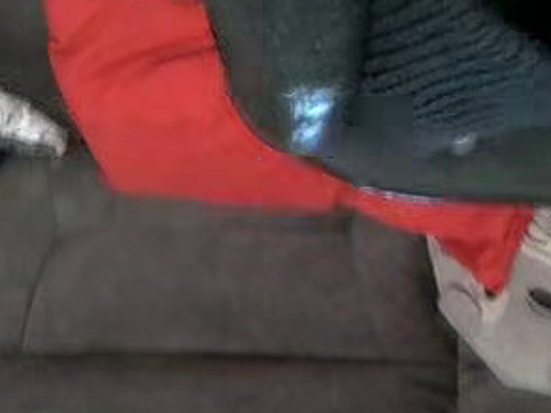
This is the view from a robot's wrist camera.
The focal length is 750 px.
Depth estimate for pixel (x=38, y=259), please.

115.1 centimetres

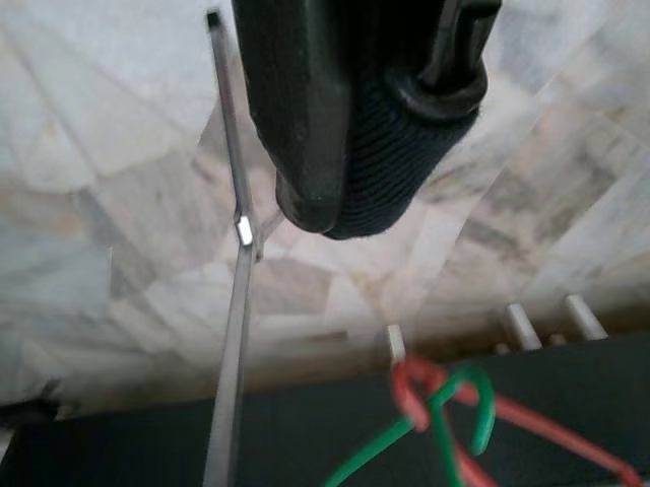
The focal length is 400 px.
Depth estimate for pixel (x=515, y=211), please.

100.9 centimetres

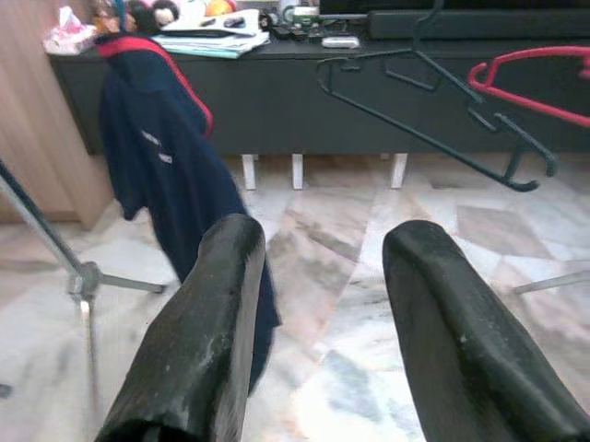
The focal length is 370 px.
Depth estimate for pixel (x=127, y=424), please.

6.6 centimetres

